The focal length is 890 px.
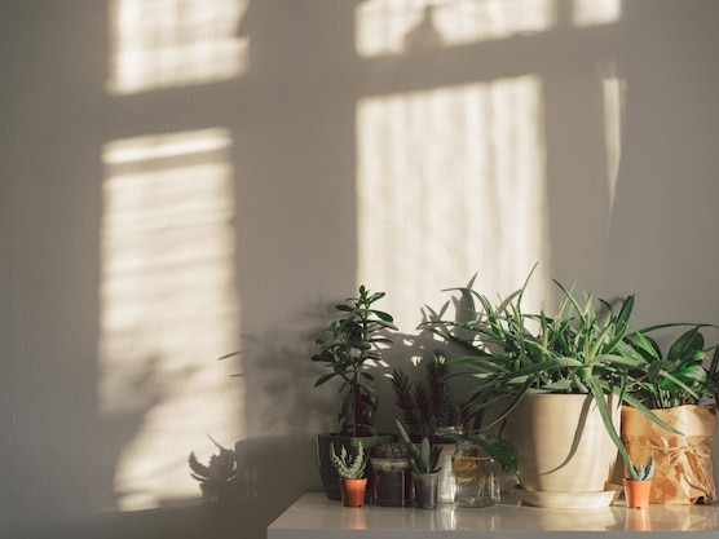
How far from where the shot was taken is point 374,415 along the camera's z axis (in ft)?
6.69

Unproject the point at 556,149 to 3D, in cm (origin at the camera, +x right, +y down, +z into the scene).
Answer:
(47, -28, 209)

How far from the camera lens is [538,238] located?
6.81ft

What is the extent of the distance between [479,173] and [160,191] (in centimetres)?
78

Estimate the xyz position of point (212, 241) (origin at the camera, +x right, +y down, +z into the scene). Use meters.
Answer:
(-0.36, -0.07, 2.17)

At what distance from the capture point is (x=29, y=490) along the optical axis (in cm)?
217

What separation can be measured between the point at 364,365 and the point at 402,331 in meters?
0.12

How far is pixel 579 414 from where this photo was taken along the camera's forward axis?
68.8 inches

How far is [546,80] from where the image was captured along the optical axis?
2.11 m

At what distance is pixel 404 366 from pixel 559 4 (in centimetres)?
94

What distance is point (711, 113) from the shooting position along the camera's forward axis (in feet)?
6.77

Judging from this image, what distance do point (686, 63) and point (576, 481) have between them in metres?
1.02

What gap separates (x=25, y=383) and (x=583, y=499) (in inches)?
53.4

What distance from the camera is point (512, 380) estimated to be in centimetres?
176

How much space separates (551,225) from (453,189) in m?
0.25

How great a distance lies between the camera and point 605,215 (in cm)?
206

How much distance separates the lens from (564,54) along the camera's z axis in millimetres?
2112

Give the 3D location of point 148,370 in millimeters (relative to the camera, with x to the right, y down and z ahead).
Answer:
(-515, 246, 2158)
